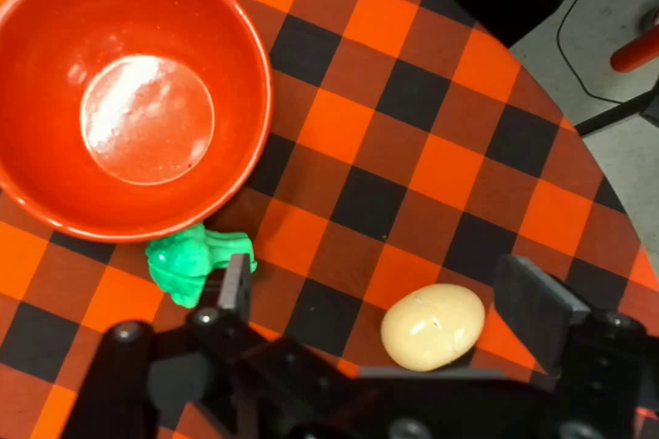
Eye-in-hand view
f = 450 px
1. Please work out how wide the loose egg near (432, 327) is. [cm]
4.4 cm
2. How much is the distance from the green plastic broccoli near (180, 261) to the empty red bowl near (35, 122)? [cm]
12.8 cm
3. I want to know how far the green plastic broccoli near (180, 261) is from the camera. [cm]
24.3 cm
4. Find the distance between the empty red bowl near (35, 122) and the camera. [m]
0.271 m
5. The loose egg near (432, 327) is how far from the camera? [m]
0.250 m
